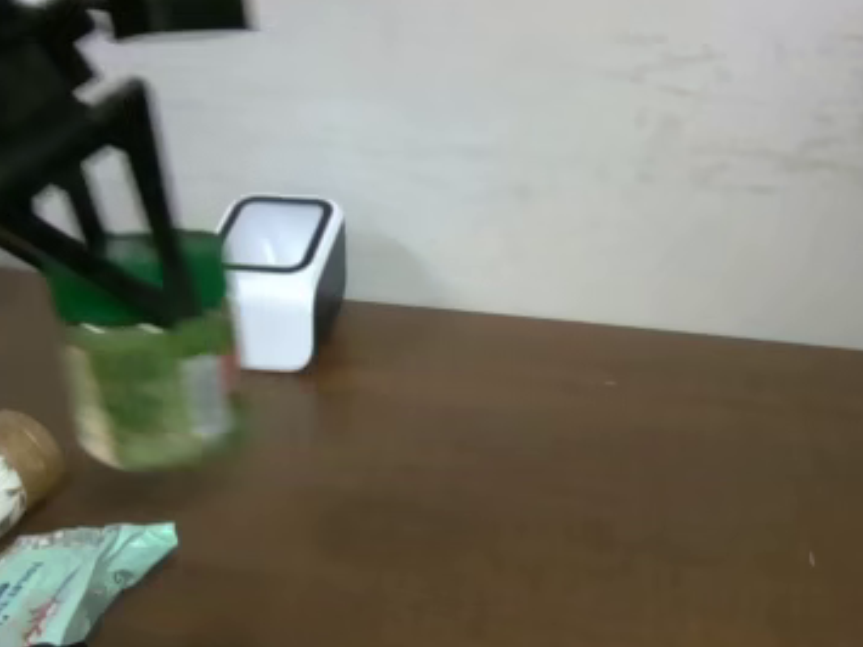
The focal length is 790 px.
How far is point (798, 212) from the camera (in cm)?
55.8
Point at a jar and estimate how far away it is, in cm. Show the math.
Position in the image: (151, 375)
Edges: (66, 370), (234, 339)
Size in the image = sqrt((234 - 66)^2 + (370 - 339)^2) = 171 px
Actual size ≈ 6.2 cm
Depth = focal length * actual size / size in the image = 790 * 6.2 / 171 = 28.6 cm
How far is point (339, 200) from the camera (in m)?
0.620
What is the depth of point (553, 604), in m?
0.352
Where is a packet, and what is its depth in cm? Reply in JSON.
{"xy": [54, 577], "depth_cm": 30.2}
